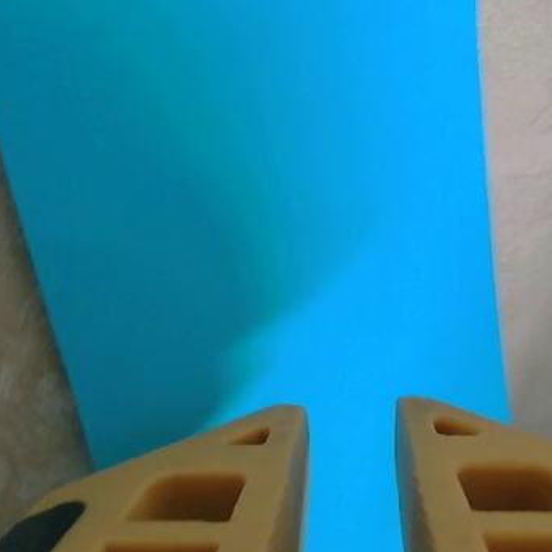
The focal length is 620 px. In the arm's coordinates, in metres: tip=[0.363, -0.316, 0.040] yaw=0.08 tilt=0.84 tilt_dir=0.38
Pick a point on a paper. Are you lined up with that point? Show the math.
Paper: pixel (252, 187)
Going straight down, the gripper lands at: (255, 374)
Offset right in the picture ≈ -0.001 m
Offset up in the picture ≈ 0.034 m
Picture right, in the arm's axes = (cos(yaw), sin(yaw)) = (cos(0.08), sin(0.08)) = (0.997, 0.080)
Picture up, in the arm's axes = (-sin(yaw), cos(yaw)) = (-0.080, 0.997)
Move = offset right * picture right + offset up * picture up = -0.001 * (0.997, 0.080) + 0.034 * (-0.080, 0.997) = (-0.004, 0.034) m
Target = tip + move = (0.363, -0.316) + (-0.004, 0.034) = (0.359, -0.282) m
Length of the move = sqrt((-0.004)^2 + 0.034^2) = 0.034 m
Lined up (within 0.02 m)? 0.034 >= 0.02, so no
